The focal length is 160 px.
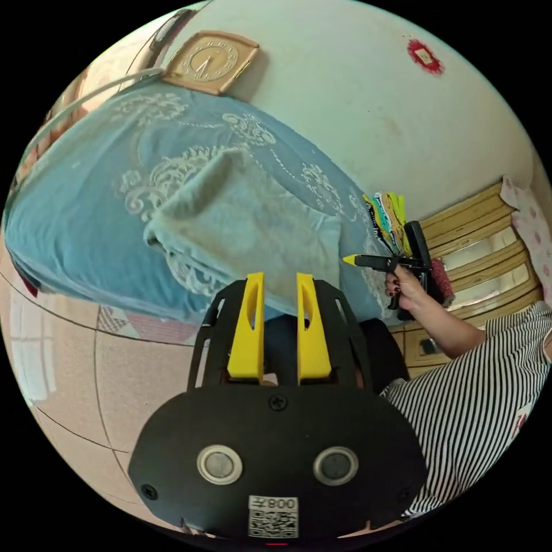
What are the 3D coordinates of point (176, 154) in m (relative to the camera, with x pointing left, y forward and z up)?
(0.325, 0.362, 0.405)

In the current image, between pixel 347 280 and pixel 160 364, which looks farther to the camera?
pixel 160 364

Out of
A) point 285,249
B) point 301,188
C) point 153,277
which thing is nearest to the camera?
point 153,277

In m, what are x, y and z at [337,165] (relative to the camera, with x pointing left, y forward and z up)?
(-0.582, 1.268, 1.120)

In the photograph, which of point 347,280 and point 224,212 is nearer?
point 224,212

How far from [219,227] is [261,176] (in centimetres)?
22.6

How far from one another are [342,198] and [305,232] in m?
0.753

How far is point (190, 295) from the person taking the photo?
32.1cm

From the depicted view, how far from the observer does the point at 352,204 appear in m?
1.123

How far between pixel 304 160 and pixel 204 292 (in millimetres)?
998

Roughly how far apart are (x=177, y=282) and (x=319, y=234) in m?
0.514

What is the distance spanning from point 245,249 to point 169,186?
28.8 centimetres

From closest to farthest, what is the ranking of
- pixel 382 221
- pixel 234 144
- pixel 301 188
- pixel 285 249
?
1. pixel 285 249
2. pixel 234 144
3. pixel 301 188
4. pixel 382 221

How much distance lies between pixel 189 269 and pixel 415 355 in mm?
2706

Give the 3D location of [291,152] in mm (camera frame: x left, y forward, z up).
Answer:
(-81, 795, 780)

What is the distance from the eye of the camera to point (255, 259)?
0.354 m

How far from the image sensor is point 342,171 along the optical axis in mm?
1296

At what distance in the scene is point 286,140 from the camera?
2.670ft

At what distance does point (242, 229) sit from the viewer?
35.0cm

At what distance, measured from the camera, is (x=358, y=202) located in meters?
1.257

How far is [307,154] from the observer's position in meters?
0.918

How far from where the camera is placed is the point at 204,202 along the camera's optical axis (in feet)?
0.955
